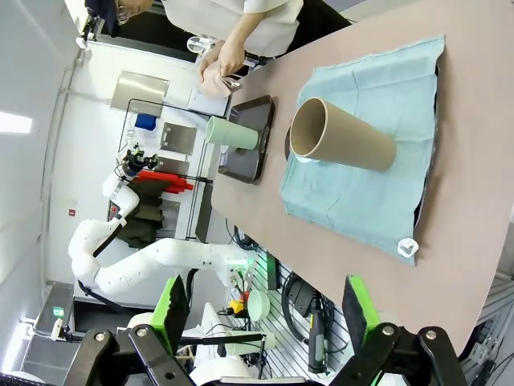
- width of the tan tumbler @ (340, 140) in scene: 7.3 cm
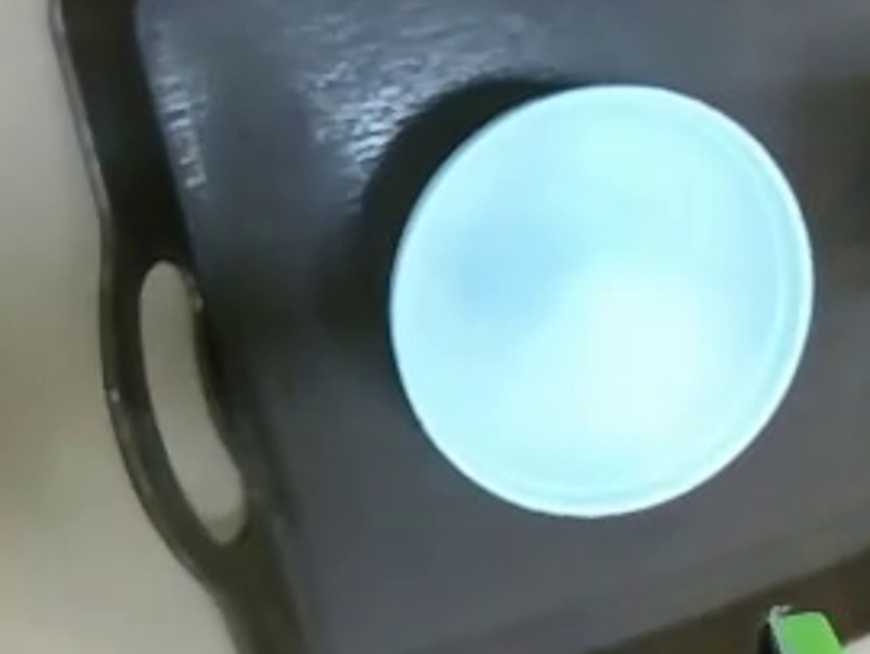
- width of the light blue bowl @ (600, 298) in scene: 13.5 cm
